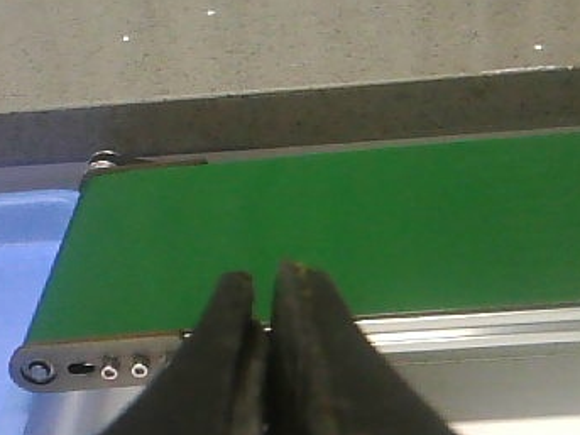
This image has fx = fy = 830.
point <164, 17>/point <570, 83> farther from lens:
point <164, 17>
point <489, 232>/point <482, 109> farther from lens:
point <482, 109>
point <2, 351>/point <169, 415> farther from lens:
point <2, 351>
point <164, 383> distance from viewpoint (meters):
0.089
